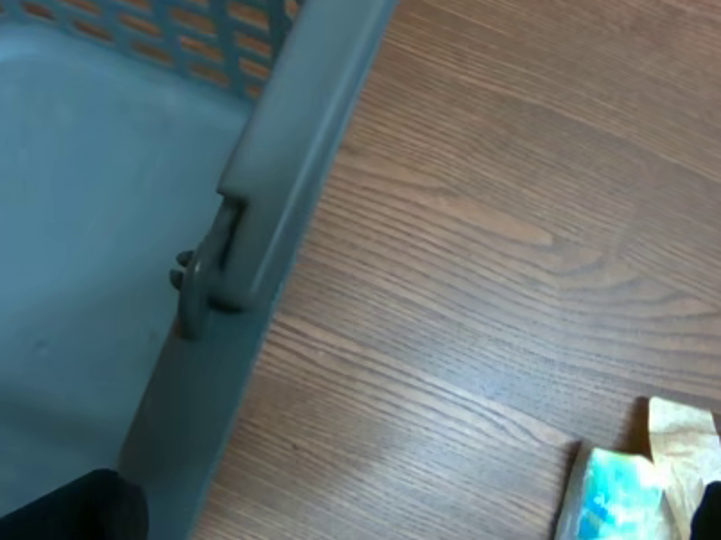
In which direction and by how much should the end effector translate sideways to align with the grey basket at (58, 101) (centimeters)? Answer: 23 left
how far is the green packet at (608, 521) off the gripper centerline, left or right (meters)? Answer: 0.12 right
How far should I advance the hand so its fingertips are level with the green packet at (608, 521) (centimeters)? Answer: 18
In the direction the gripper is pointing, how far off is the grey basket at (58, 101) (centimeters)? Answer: 33
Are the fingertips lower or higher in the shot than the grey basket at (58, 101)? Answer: lower
